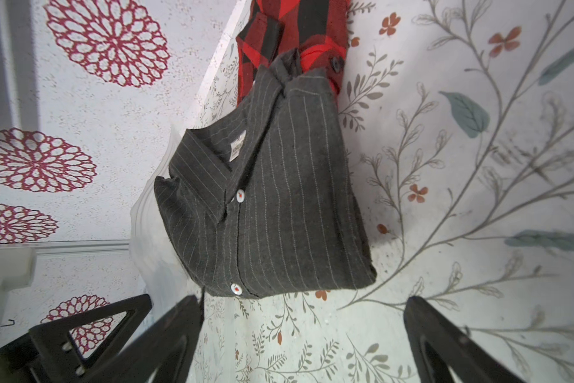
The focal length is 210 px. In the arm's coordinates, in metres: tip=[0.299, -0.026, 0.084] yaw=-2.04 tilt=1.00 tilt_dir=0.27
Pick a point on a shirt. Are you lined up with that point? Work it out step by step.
Shirt: at (260, 209)
Going straight down, the gripper lands at: (387, 283)
Offset right in the picture ≈ -0.073 m
Offset up in the picture ≈ 0.049 m
Picture right, in the arm's axes = (cos(yaw), sin(yaw)) = (cos(-2.04), sin(-2.04)) = (-0.452, -0.892)
Picture up, in the arm's axes = (-sin(yaw), cos(yaw)) = (0.892, -0.452)
Move = offset right × picture right + offset up × picture up = -0.073 × (-0.452, -0.892) + 0.049 × (0.892, -0.452) = (0.077, 0.043) m
Goal = tip + move = (0.299, -0.026) + (0.077, 0.043) = (0.376, 0.017) m
Distance to move = √(0.077² + 0.043²) = 0.088 m
Lined up (within 0.02 m)? 0.088 ≥ 0.02, so no
